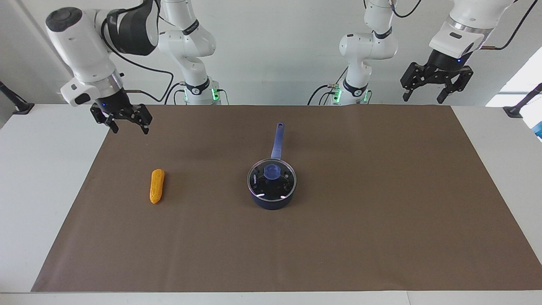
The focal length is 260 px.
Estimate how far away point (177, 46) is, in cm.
110.6
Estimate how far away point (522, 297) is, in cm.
78.3
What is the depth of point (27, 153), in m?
1.053
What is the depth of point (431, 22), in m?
1.587
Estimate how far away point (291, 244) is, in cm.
86.1
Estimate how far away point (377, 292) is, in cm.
77.6
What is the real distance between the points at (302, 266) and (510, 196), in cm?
83.9
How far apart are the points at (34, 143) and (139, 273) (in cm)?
76.5
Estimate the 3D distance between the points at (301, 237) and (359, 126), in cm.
57.8
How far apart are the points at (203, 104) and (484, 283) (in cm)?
133.3
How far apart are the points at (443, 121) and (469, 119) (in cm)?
13.6
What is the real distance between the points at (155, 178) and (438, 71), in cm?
93.0
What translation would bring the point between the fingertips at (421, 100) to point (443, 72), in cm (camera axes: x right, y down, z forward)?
0.3, -4.8, -8.0
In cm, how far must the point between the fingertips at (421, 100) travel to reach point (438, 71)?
9.6
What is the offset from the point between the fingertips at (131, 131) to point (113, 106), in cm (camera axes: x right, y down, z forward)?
2.4, -5.4, -12.9
